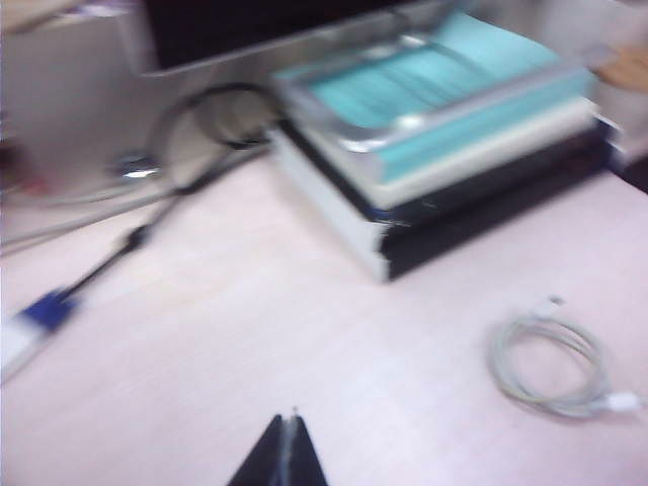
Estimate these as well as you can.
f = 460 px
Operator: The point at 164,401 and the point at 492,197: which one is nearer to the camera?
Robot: The point at 164,401, I think.
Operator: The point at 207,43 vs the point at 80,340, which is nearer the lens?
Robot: The point at 207,43 is the nearer one.
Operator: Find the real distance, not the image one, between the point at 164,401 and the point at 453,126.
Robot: Roughly 30.4 cm.
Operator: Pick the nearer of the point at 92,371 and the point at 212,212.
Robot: Looks like the point at 92,371.
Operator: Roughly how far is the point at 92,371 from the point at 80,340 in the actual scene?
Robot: They're about 3.3 cm apart.
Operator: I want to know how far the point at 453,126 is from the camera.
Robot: The depth is 37.9 cm.
